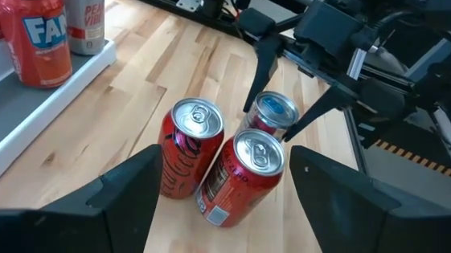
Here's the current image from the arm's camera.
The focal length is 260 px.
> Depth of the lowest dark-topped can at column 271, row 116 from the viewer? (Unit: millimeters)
276
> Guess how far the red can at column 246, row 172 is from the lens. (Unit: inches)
9.2
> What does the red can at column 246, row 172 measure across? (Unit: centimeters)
5.9
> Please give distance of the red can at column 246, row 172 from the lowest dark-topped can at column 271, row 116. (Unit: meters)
0.073
